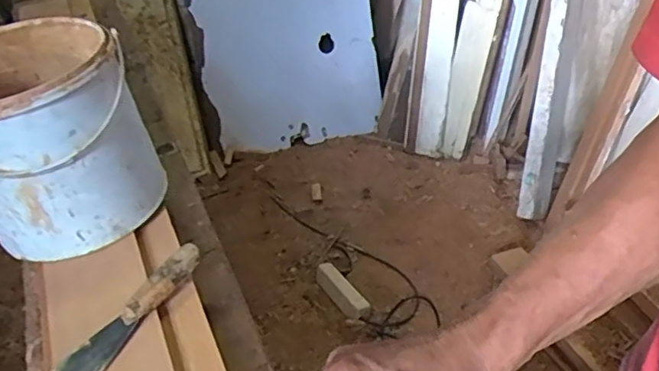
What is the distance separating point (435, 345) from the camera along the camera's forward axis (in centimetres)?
33.7

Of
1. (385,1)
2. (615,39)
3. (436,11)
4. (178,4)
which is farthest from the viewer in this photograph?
(385,1)

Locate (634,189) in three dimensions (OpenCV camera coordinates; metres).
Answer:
(0.188, 0.003, 0.336)

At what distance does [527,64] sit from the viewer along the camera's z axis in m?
2.003

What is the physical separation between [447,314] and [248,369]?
0.970m

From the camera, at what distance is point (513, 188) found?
1853mm

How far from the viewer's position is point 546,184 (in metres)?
1.697

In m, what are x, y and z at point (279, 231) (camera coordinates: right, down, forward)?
(-0.140, 0.134, 1.799)

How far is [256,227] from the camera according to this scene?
1.815 meters

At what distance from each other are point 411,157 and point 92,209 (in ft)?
5.094

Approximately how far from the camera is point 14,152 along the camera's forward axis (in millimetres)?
560

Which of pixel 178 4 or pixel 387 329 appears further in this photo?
pixel 178 4

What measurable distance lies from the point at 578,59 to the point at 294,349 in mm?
1222

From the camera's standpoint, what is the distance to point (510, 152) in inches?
75.12

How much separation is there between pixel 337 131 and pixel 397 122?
241mm

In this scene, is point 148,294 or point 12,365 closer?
point 148,294

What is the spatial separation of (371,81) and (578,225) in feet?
6.507

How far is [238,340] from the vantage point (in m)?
0.597

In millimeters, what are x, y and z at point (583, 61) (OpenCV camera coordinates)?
(821, -398, 1754)

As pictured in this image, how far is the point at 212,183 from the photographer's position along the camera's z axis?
201.2 centimetres

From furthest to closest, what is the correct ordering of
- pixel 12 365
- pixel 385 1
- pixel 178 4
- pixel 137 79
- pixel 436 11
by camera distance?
pixel 385 1 > pixel 178 4 > pixel 436 11 > pixel 12 365 > pixel 137 79

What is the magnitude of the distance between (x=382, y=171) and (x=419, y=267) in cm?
49.0

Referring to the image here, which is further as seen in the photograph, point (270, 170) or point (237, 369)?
point (270, 170)
